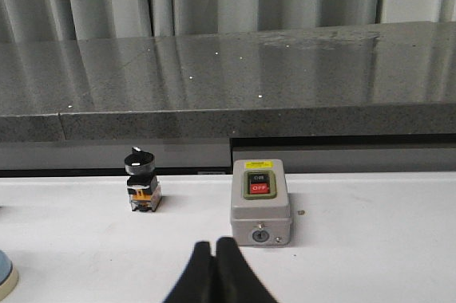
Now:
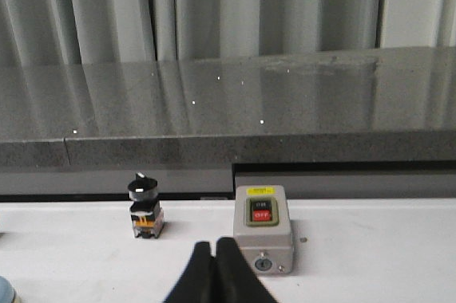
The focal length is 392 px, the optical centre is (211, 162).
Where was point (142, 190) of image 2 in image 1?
[139, 164]
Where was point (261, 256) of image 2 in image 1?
[259, 228]
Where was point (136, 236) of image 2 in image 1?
[133, 209]
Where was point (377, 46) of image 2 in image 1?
[377, 21]
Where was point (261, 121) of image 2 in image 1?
[260, 96]
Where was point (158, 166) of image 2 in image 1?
[155, 140]
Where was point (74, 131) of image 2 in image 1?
[69, 106]
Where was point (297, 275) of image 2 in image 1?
[294, 246]
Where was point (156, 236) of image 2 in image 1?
[154, 209]
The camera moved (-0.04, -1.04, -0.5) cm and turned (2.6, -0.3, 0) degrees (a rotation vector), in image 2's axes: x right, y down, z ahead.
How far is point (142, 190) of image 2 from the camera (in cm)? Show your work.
Match in image 1: (139, 164)
Lens distortion: small
Without the rotation = (139, 164) rotated by (-2.6, 0.3, 0) degrees = (141, 182)
Disparity in y = 182 - 190 = -8 px, too small to triangulate
Depth ≈ 44.3 cm
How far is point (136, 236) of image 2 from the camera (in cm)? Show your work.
Match in image 1: (133, 209)
Lens distortion: small
Without the rotation = (133, 209) rotated by (-2.6, 0.3, 0) degrees = (135, 227)
Disparity in y = 227 - 236 = -9 px, too small to triangulate
Depth ≈ 47.1 cm
